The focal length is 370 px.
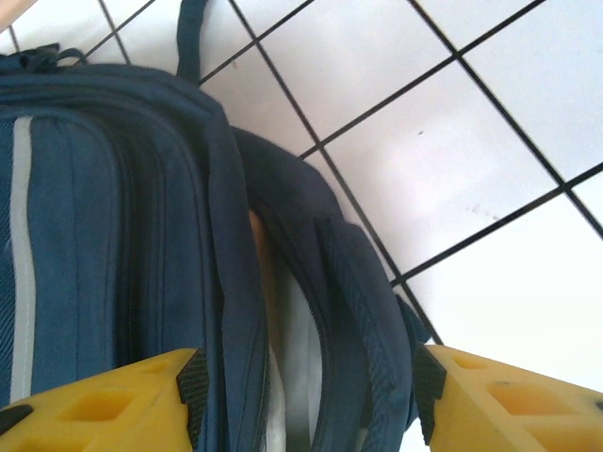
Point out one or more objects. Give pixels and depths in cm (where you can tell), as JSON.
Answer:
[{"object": "backpack", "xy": [104, 217]}, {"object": "padded strap", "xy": [372, 311], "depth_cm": 15.6}]

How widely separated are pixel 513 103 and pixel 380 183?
0.087 meters

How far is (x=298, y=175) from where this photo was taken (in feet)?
0.671

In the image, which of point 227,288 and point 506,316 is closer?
point 227,288

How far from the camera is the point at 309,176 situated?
0.213m

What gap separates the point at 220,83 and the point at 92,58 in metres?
0.138

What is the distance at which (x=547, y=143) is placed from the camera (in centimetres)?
20.3

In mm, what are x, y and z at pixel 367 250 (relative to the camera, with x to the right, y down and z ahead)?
(30, 10, 170)

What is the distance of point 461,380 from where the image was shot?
0.227 ft

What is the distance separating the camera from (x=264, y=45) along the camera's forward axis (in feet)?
0.886

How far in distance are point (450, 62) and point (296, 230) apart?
0.147 meters

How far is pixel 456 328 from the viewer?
7.97 inches

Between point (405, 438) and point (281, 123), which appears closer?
point (405, 438)

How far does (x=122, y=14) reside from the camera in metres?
0.321

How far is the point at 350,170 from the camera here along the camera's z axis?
9.25 inches

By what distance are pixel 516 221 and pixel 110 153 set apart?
20.8cm

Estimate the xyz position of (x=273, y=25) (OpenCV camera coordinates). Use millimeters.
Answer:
(-20, -149, 270)

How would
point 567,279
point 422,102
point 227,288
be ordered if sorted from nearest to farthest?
point 227,288, point 567,279, point 422,102
